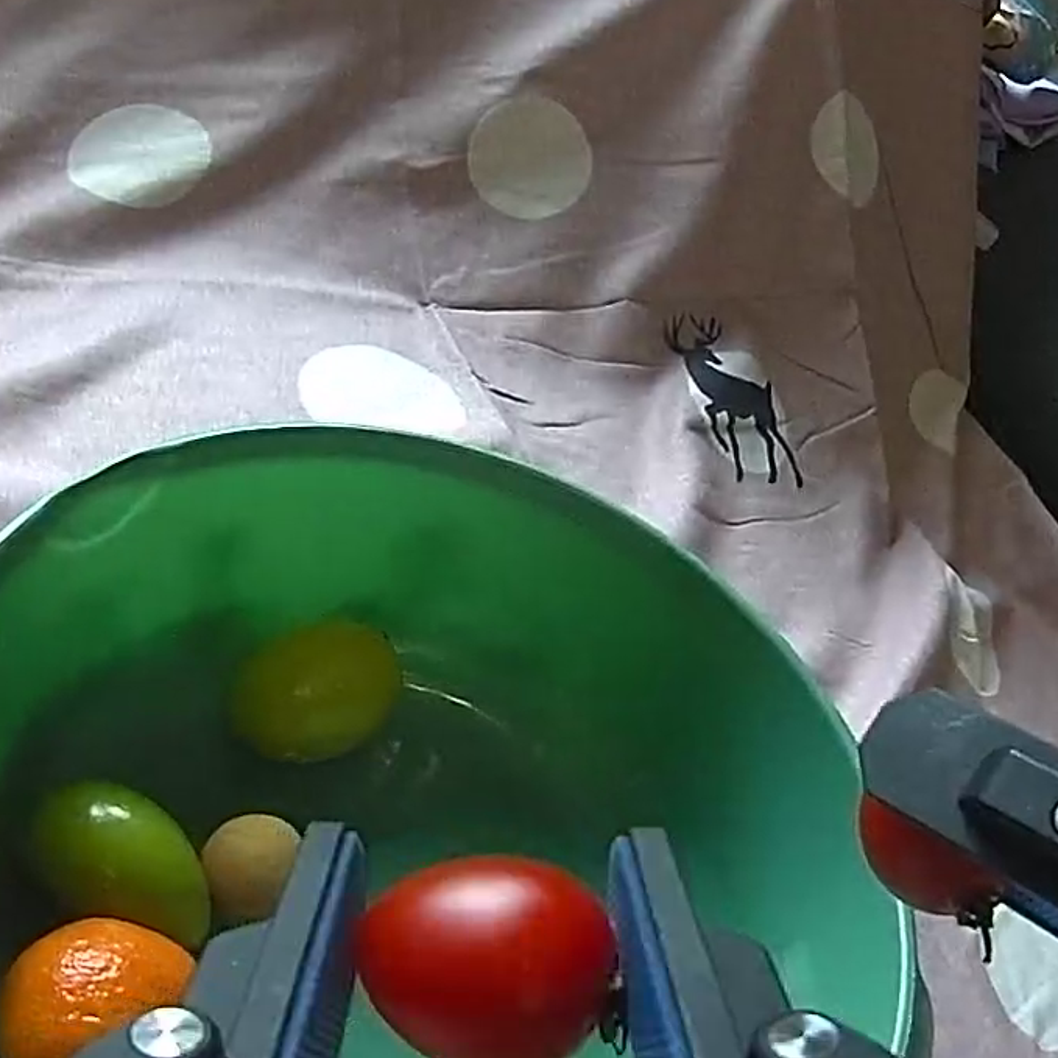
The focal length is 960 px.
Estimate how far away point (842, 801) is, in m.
0.21
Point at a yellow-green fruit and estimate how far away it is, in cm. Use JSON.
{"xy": [317, 691], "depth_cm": 23.3}
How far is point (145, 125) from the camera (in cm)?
38.3
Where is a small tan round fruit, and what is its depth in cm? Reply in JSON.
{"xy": [248, 868], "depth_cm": 20.1}
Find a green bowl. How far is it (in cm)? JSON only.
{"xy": [742, 670], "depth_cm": 23.1}
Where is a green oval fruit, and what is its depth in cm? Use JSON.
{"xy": [119, 864], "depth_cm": 18.1}
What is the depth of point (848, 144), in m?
0.47
